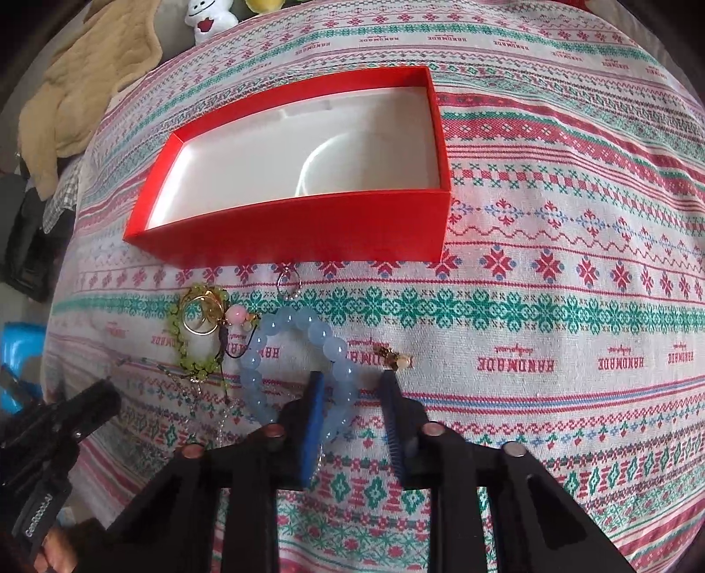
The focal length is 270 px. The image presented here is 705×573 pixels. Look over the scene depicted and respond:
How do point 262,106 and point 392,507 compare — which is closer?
point 392,507

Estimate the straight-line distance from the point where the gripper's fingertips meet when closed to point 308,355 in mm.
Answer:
28

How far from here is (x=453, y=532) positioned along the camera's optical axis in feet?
0.133

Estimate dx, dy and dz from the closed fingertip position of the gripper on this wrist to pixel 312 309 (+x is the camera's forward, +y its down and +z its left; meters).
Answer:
(0.012, -0.037, 0.023)

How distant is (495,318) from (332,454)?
0.102 metres

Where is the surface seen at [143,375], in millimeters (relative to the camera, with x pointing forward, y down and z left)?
(155, 49, 157)

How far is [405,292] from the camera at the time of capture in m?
0.130

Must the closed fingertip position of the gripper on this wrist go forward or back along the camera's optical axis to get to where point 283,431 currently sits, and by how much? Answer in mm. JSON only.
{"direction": "back", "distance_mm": 52}

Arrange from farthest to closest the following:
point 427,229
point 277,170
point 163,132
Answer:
point 163,132
point 277,170
point 427,229

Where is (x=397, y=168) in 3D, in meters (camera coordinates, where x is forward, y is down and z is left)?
(0.102, -0.060, -0.019)

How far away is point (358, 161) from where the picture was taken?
4.39 inches

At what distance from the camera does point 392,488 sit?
0.351 feet

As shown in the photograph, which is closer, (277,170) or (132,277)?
(277,170)

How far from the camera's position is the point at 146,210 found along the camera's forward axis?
0.130 m

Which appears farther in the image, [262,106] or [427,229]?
[262,106]

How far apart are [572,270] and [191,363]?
0.230m

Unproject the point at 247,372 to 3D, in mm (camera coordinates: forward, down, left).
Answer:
(140, 35, 59)

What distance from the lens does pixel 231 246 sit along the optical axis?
0.129 meters

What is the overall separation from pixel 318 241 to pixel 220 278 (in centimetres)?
8.3

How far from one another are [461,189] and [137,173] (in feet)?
1.090

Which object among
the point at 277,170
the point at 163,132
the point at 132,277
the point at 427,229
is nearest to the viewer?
the point at 427,229

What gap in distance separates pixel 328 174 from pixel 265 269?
68 mm

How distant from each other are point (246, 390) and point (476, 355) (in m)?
0.121

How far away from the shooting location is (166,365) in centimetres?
15.5

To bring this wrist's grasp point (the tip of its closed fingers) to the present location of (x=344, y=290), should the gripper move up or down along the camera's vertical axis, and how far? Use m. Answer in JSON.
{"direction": "up", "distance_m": 0.047}

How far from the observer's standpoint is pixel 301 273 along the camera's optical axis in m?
0.147

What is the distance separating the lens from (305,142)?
12.3 centimetres
